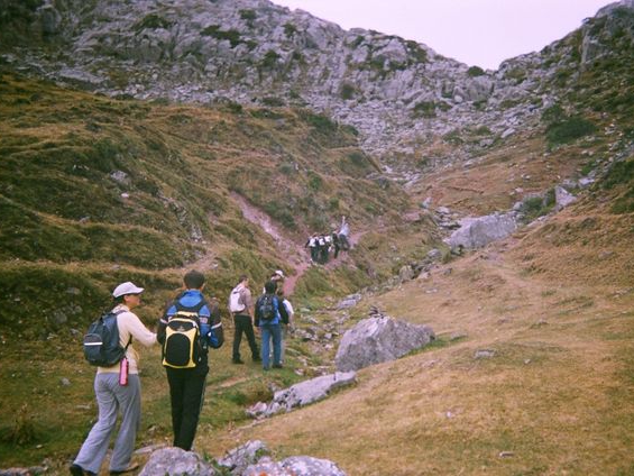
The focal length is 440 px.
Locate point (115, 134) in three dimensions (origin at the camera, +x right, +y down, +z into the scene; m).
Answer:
(-13.30, -6.85, 28.95)

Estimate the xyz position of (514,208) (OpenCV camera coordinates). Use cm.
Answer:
(2159, -325, 4711)

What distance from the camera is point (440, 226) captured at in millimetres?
54982

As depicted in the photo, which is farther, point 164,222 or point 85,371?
point 164,222

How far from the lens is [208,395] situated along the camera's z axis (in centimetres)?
1256

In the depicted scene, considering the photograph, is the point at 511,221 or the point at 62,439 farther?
the point at 511,221

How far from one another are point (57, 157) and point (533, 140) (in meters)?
68.0

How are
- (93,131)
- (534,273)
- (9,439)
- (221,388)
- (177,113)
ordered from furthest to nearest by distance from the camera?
(177,113)
(93,131)
(534,273)
(221,388)
(9,439)

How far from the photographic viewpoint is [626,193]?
22.8 metres

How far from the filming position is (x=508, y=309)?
1772 centimetres

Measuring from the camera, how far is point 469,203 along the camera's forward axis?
5922cm

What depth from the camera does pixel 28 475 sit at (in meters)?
8.27

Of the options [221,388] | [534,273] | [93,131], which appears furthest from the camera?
[93,131]

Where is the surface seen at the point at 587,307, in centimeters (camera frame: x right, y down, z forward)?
(947, 241, 1504)

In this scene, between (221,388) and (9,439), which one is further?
(221,388)

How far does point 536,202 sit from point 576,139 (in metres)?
23.7

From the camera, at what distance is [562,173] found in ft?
182

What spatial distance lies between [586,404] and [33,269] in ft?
55.6

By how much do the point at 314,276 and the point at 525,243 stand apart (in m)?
14.3

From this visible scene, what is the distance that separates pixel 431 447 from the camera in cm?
715

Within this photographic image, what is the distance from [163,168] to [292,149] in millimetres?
23485

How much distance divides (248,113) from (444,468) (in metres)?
52.7

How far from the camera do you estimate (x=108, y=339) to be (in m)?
7.34
